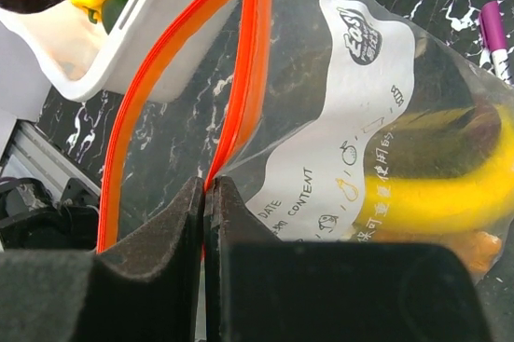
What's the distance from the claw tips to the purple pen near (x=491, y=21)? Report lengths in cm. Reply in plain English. Distance from the fingertips to the purple pen near (x=491, y=21): 29.5 cm.
